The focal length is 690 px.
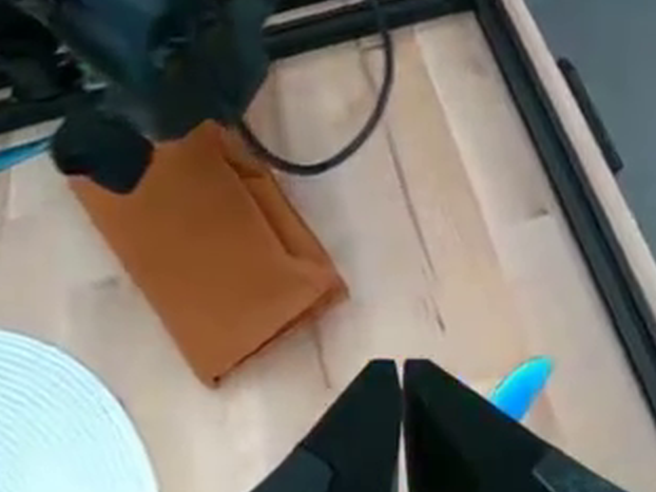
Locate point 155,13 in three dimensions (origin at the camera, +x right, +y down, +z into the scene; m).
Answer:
(-0.068, -0.092, 0.273)

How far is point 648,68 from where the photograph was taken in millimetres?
1424

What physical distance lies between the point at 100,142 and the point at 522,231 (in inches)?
11.05

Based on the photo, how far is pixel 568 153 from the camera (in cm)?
47.3

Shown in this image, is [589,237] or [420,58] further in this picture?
[420,58]

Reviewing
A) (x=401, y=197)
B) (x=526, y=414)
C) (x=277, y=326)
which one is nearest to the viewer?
(x=526, y=414)

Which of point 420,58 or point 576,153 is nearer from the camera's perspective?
point 576,153

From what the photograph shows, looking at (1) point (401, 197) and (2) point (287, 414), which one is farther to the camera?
(1) point (401, 197)

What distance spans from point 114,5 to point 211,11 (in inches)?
1.60

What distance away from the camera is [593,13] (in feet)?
4.986

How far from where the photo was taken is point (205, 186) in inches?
20.38

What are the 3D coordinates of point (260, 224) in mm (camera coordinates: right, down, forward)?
(-48, -15, 493)

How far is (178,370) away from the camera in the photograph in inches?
17.99

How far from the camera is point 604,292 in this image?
431 mm

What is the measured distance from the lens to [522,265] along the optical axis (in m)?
0.456

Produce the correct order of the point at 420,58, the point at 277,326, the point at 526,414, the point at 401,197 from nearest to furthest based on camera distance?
1. the point at 526,414
2. the point at 277,326
3. the point at 401,197
4. the point at 420,58

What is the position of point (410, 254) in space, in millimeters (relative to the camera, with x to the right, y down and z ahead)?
(57, 6, 473)

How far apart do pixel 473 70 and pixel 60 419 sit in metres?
0.400

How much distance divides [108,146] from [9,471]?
0.221 m

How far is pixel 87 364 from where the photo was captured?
0.469 metres

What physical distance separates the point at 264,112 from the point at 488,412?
0.498 m

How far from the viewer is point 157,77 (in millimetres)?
292

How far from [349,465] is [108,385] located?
1.396ft
